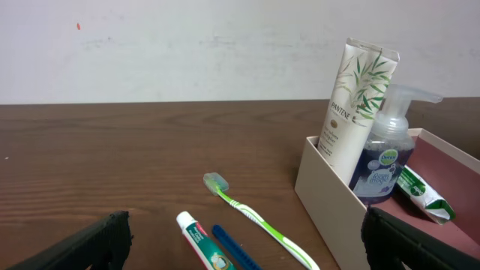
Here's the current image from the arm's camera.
Relative to the jaws, the side-to-side position of the bottle at (x=388, y=146) is 18 centimeters to the right.
Before approaching the tube at (x=369, y=61), the arm must first move 12 centimeters to the right and 3 centimeters up.
The forward distance from the fingertips along the approach axis to the tube at (x=369, y=61) is 17 centimeters.
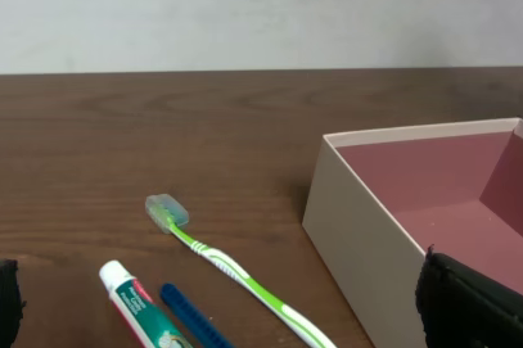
Relative to the jaws, the side-to-side position of the toothpaste at (x=163, y=337) is 3 centimeters to the left.
The forward distance from the fingertips along the approach axis to the toothpaste at (x=163, y=337) is 9 centimeters.
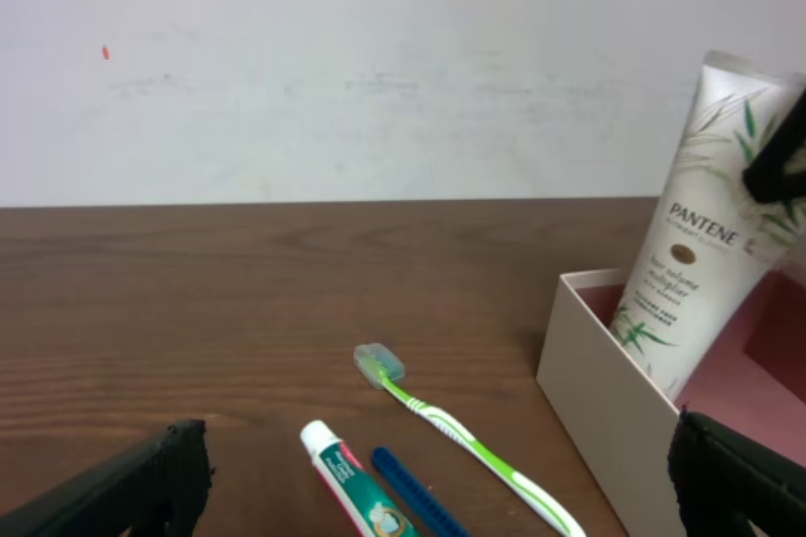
Relative to the jaws, the side-to-side position of the tube at (x=339, y=469) is 5 centimeters to the left.
The forward distance from the fingertips along the approach axis to the tube at (x=339, y=469) is 12 centimeters.
